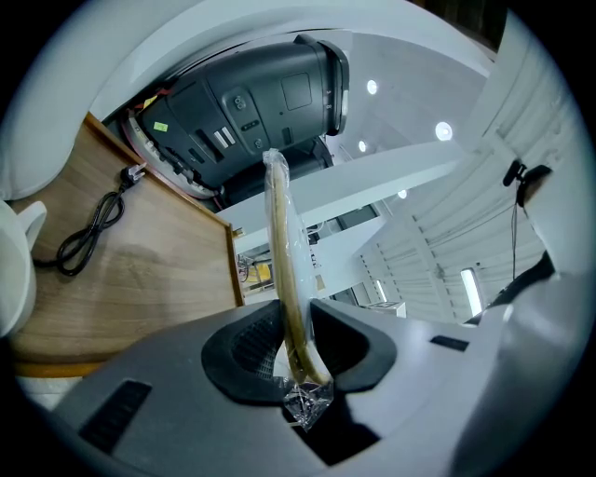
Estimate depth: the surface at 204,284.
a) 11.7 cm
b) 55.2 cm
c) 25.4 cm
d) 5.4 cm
c
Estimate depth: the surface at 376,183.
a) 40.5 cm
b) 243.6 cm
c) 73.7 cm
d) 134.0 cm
c
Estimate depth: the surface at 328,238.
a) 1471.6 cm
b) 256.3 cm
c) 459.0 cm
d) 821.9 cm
c
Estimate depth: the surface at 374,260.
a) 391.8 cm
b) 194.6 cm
a
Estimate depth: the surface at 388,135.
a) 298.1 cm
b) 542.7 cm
a
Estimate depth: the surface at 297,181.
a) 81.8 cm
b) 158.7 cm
a
